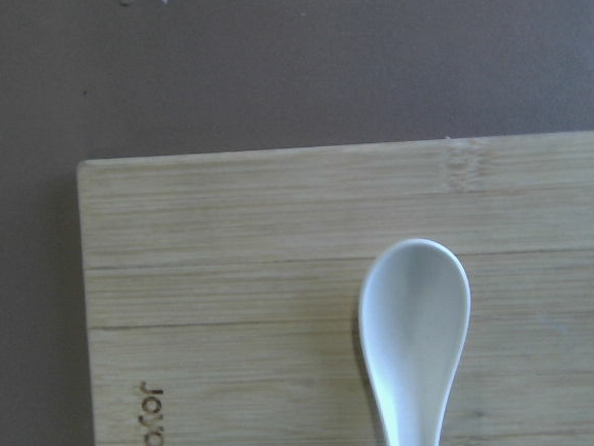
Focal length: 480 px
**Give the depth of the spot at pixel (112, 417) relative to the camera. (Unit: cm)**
Its depth is about 18.1 centimeters.

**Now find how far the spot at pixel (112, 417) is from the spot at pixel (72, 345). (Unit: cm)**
Approximately 3.7 centimeters.

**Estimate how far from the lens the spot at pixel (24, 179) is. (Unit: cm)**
It's 19.5 centimeters away.

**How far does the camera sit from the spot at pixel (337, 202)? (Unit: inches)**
Approximately 6.8 inches.

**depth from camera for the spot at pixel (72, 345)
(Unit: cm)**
Close to 19.8 centimeters.

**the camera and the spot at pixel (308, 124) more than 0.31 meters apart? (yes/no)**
No.

